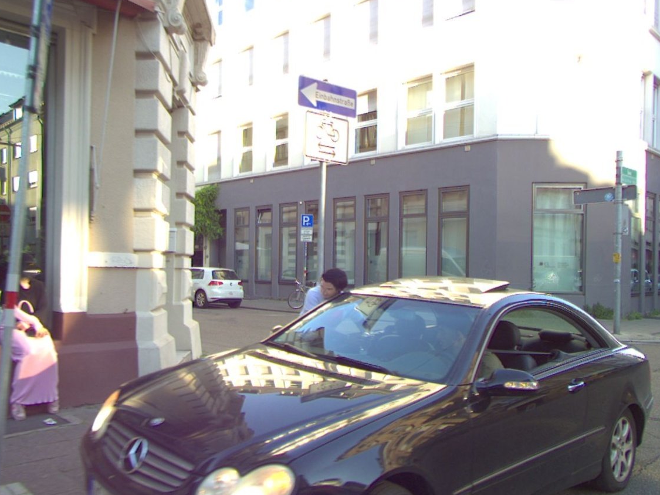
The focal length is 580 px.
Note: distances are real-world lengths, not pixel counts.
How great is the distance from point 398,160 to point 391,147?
1.73 ft

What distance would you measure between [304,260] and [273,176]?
3869 millimetres

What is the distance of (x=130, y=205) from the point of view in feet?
19.5

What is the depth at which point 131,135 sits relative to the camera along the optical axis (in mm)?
5946

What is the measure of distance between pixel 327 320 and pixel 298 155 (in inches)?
759

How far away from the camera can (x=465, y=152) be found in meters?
18.8

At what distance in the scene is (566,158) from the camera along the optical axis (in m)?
18.3

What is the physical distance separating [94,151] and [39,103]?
220 cm

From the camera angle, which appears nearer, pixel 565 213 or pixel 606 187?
pixel 606 187

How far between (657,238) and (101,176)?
19.9 metres

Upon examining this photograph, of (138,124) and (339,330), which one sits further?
(138,124)

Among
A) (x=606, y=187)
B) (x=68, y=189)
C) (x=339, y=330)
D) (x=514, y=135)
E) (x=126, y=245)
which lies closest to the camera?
(x=339, y=330)

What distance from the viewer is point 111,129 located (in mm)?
5779

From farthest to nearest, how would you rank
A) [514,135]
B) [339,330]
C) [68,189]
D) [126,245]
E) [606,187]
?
1. [514,135]
2. [606,187]
3. [126,245]
4. [68,189]
5. [339,330]

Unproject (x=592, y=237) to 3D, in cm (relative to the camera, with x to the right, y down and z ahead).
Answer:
(745, -27, 1833)

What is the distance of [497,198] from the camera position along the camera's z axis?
18.2 m

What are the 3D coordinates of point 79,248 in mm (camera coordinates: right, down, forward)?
(-2494, 9, 5502)

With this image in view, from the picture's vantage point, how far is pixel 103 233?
5695mm

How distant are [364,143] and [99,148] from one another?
2174 cm

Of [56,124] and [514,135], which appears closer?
[56,124]

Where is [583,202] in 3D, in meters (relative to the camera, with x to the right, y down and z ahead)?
(7.33, -1.26, 18.63)

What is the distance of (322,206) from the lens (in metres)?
23.4

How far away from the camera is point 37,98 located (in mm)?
3202
